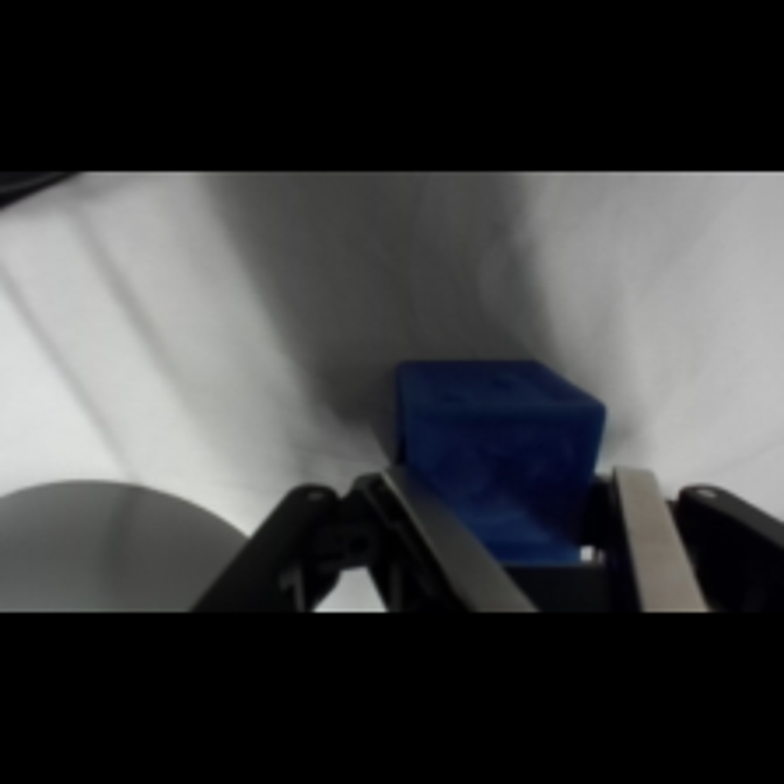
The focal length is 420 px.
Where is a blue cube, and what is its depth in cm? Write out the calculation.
Position in the image: (509, 446)
Edges: (407, 462), (593, 462)
Span in pixels = 593 - 407 = 186 px
Actual span ~ 5.1 cm
Distance = focal length * actual span / span in pixels = 420 * 5.1 / 186 = 11.5 cm
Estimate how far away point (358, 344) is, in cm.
16.0
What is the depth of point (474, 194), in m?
0.145
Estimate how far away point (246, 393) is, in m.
0.164
